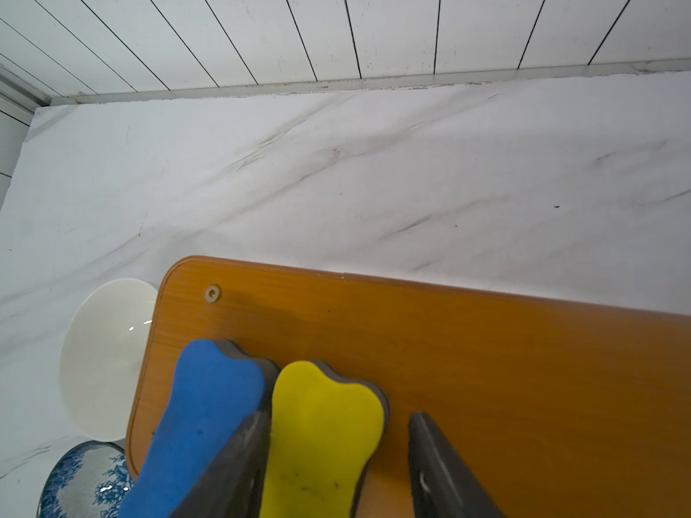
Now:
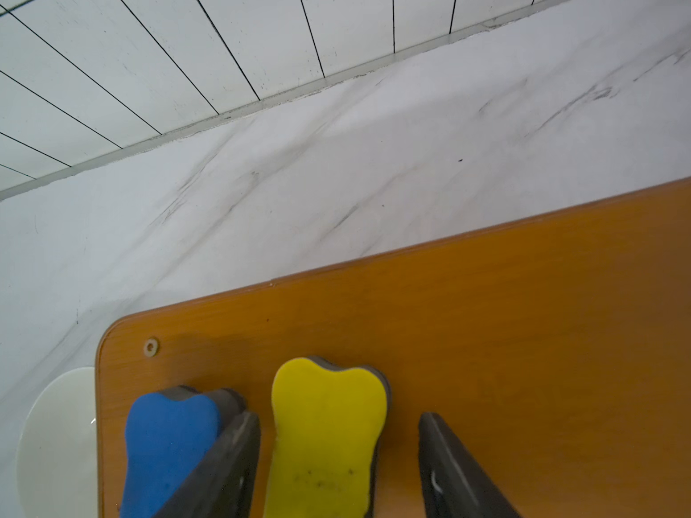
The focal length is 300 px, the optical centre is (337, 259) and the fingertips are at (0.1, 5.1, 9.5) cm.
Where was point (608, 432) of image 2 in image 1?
out of view
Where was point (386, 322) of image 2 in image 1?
[448, 362]
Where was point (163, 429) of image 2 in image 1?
[208, 379]
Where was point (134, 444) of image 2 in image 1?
[181, 381]
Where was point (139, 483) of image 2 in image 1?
[173, 420]
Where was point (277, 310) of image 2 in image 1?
[339, 306]
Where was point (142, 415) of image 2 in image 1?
[195, 357]
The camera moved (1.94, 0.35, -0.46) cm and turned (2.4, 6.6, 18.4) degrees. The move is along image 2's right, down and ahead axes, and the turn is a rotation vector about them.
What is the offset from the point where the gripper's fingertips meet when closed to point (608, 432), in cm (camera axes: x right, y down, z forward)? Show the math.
Match in image 1: out of view, so can't triangulate
Estimated depth ≈ 9.6 cm
Right of the camera ≈ 8.7 cm
Down from the camera ≈ 5.2 cm
Offset = (right, down, depth) − fingertips = (8.7, 5.2, 9.6) − (0.1, 5.1, 9.5) = (8.6, 0.1, 0.1) cm
Between the fingers? no
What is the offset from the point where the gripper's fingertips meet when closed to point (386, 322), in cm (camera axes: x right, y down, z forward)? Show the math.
Match in image 1: (448, 362)
Lens distortion: small
Corrected for the turn = (448, 362) rotated by (-2.4, -6.6, -18.4) degrees = (439, 338)
Disparity in x = 439 − 386 = 53 px
Pixels from centre = 439 − 337 = 102 px
Depth = (focal length × move right − pixels from centre × move ahead) / disparity = (300 × 1.94 − 102 × (-0.46)) / 53 = (582 − (-46.92)) / 53 = 628.92 / 53 = 11.9 cm
Right of the camera ≈ 2.0 cm
Down from the camera ≈ 2.3 cm
Offset = (right, down, depth) − fingertips = (2.0, 2.3, 11.9) − (0.1, 5.1, 9.5) = (1.9, -2.8, 2.4) cm
Between the fingers? no
